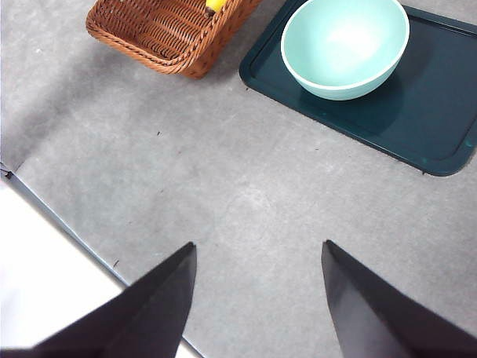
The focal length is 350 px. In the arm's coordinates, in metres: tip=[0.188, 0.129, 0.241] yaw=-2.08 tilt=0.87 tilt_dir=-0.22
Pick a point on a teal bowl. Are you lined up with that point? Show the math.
Teal bowl: pixel (344, 42)
Where the gripper would land if lowered vertically: (336, 306)
Gap right in the image ≈ 0.036 m
Gap up in the image ≈ 0.271 m
Image right, in the arm's axes = (cos(yaw), sin(yaw)) = (cos(-2.08), sin(-2.08)) = (-0.487, -0.873)
Image up, in the arm's axes = (-sin(yaw), cos(yaw)) = (0.873, -0.487)
Move = gap right × image right + gap up × image up = 0.036 × (-0.487, -0.873) + 0.271 × (0.873, -0.487) = (0.219, -0.163) m
New position = tip + move = (0.188, 0.129) + (0.219, -0.163) = (0.407, -0.034) m
Distance to move = √(0.219² + (-0.163)²) = 0.273 m
Lined up (within 0.02 m)? 0.273 ≥ 0.02, so no
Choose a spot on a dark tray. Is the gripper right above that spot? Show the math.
Dark tray: pixel (427, 118)
Where the gripper would land if lowered vertically: (336, 306)
Gap right in the image ≈ 0.105 m
Gap up in the image ≈ 0.169 m
Image right, in the arm's axes = (cos(yaw), sin(yaw)) = (cos(-2.08), sin(-2.08)) = (-0.487, -0.873)
Image up, in the arm's axes = (-sin(yaw), cos(yaw)) = (0.873, -0.487)
Move = gap right × image right + gap up × image up = 0.105 × (-0.487, -0.873) + 0.169 × (0.873, -0.487) = (0.096, -0.174) m
New position = tip + move = (0.188, 0.129) + (0.096, -0.174) = (0.284, -0.045) m
Distance to move = √(0.096² + (-0.174)²) = 0.199 m
Lined up (within 0.02 m)? 0.199 ≥ 0.02, so no
